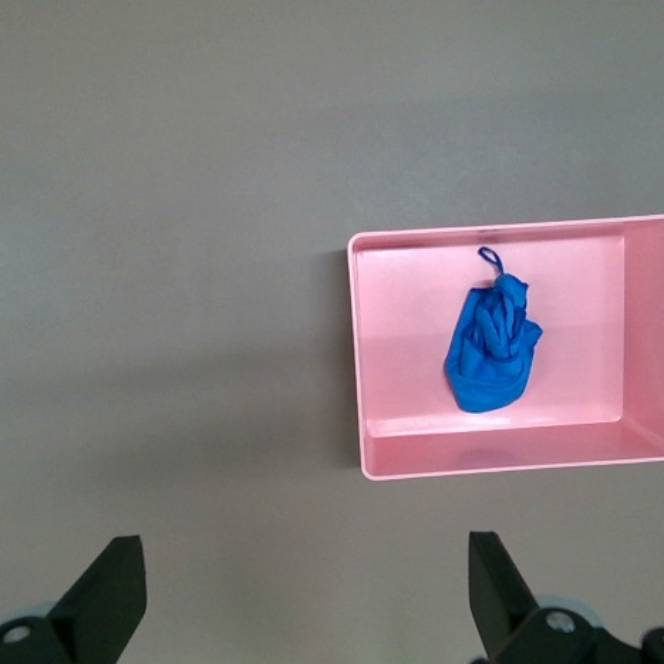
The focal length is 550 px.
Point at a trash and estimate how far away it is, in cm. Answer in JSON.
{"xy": [492, 346], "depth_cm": 56.8}
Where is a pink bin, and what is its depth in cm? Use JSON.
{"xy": [511, 452], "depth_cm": 57.5}
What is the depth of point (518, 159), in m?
0.585
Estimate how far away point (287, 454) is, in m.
0.638
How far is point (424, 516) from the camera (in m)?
0.649
